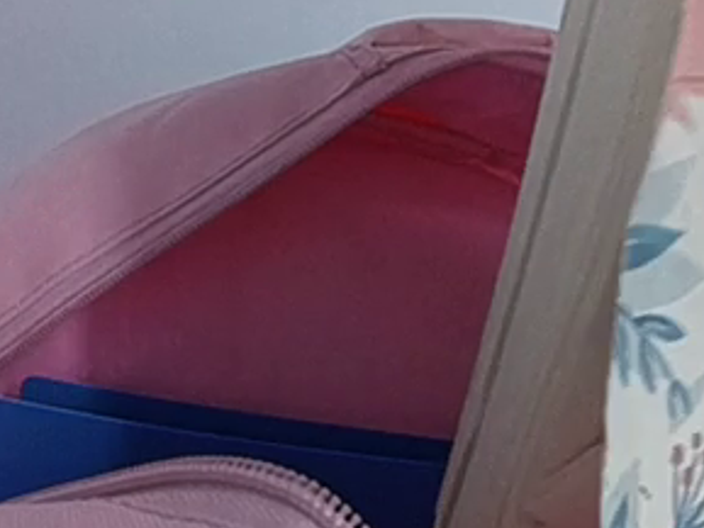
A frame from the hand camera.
Operator: Tell me whether point (656, 186) is closer to the camera than point (303, 358). Yes or no?
Robot: Yes
Operator: How far does the camera sit from point (57, 6), in meters? Tell me briefly.
Robot: Roughly 0.492 m from the viewpoint.
Operator: How far away from the viewer does point (93, 222) sit, in meters? Answer in a sentence.
Robot: It's 0.207 m away.
Operator: How far does the camera sit from point (13, 319), in meters? Answer in a sentence.
Robot: Its depth is about 0.201 m.
Operator: How far away from the viewer does point (568, 246) sit, in meters? Tell me briefly.
Robot: Estimated at 0.121 m.
Operator: Can you tell how far point (64, 524) is from the camera, in meters? Tell me briefly.
Robot: Estimated at 0.104 m.
